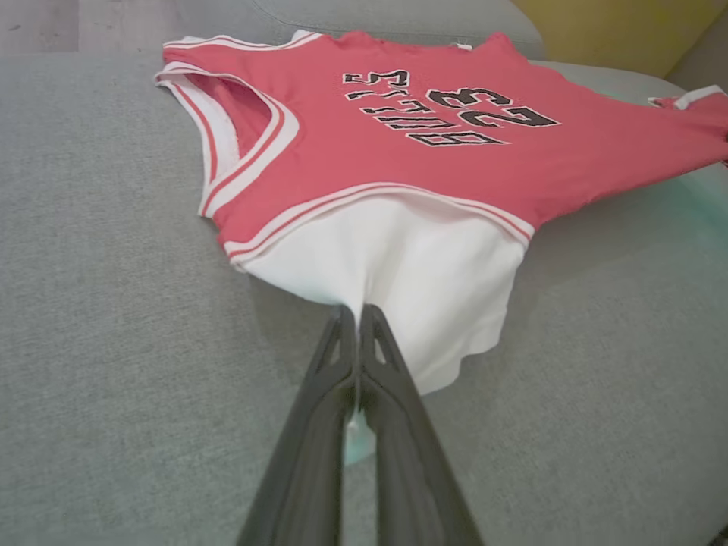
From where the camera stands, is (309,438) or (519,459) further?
(519,459)

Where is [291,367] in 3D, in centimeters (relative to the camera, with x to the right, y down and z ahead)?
(-3.4, 4.4, 16.9)

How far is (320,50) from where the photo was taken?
1.149 feet

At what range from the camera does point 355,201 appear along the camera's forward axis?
6.13 inches

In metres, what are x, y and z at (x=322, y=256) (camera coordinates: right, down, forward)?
(-0.015, -0.006, 0.130)

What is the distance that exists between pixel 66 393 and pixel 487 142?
0.286 meters

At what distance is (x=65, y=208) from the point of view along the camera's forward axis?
190 millimetres

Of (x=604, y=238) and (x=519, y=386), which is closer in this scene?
(x=519, y=386)

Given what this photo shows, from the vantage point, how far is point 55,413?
13.7 centimetres

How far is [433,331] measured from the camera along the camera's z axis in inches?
5.02

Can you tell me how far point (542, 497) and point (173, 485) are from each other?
16.4 cm

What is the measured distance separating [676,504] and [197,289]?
27.7 centimetres

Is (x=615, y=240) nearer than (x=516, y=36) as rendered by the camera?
Yes

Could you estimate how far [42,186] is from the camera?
196 mm

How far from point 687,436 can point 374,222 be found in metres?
0.230

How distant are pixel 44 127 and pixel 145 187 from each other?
3.50 inches

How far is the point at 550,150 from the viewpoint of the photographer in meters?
0.272

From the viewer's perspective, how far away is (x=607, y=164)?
0.855ft

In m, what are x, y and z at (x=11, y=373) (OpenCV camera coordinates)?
(-0.144, 0.041, 0.142)

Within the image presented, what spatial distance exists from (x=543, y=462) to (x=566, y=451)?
0.016m

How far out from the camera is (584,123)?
1.033ft

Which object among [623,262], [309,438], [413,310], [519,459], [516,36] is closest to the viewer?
[309,438]

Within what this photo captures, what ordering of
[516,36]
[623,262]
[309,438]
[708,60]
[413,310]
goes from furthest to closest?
[708,60] > [516,36] > [623,262] > [413,310] > [309,438]
